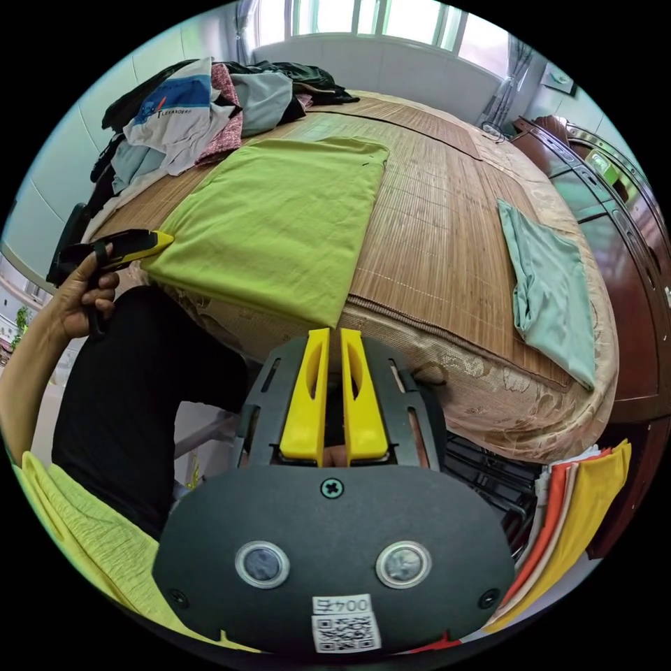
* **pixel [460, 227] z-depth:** 10.7 inches.
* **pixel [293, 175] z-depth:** 10.2 inches.
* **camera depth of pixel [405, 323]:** 8.4 inches.
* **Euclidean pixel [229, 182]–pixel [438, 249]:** 14.4 inches.
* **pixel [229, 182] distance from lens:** 9.5 inches.
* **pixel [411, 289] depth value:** 8.9 inches.
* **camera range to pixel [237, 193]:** 9.4 inches.
